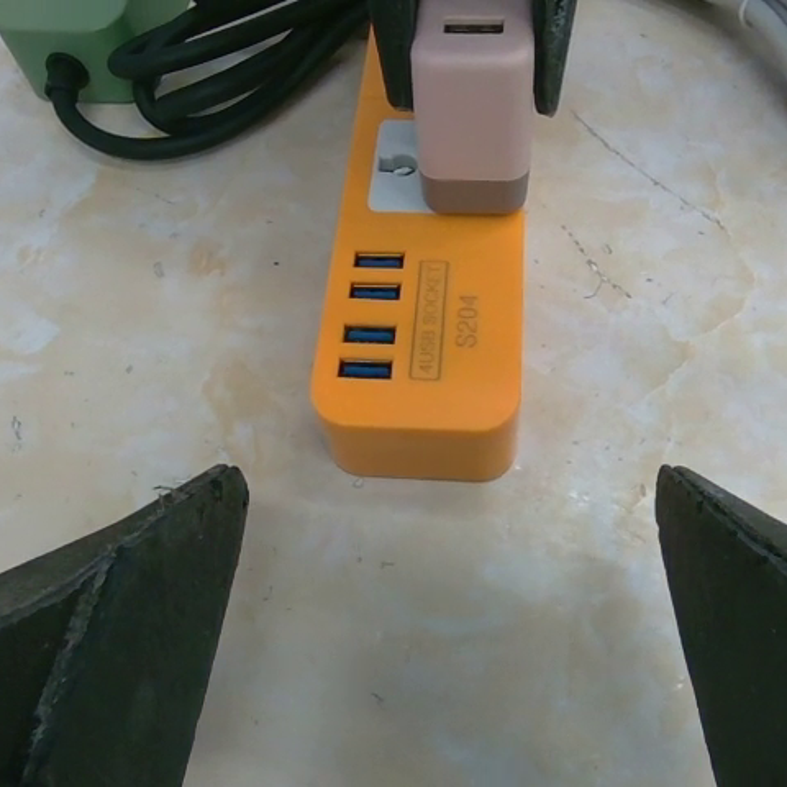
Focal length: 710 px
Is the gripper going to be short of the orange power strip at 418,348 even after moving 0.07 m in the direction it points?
no
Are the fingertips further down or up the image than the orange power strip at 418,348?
down
